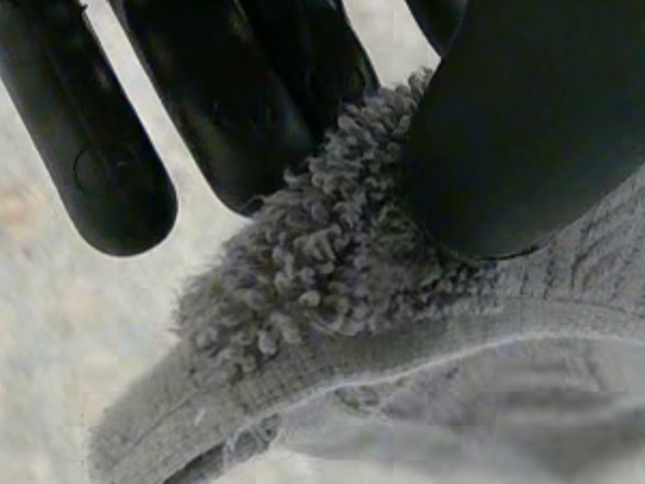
<question>Camera distance of point (5,476)? Round it. Don't use digits.</question>
<answer>Twenty-three inches</answer>
<question>Quick one: depth of point (54,362)? Round it. Don't use digits.</question>
<answer>Twenty-four inches</answer>
<question>Can you tell how far point (16,216) is from the camera? Round it. Don't use digits.</question>
<answer>Twenty-four inches</answer>
<question>Tell me the distance from the viewpoint to point (185,220). Round it. Don't use digits.</question>
<answer>Twenty-five inches</answer>
<question>how far is point (5,476) from point (185,220) in real life
Round it. Don't use digits.</question>
<answer>Eight inches</answer>
<question>Can you tell how far point (24,409) is from the camera? Round it. Don't use digits.</question>
<answer>Twenty-three inches</answer>
<question>What is the distance between point (99,403) and point (24,409), measured point to point? Round it. Don't use digits.</question>
<answer>Two inches</answer>
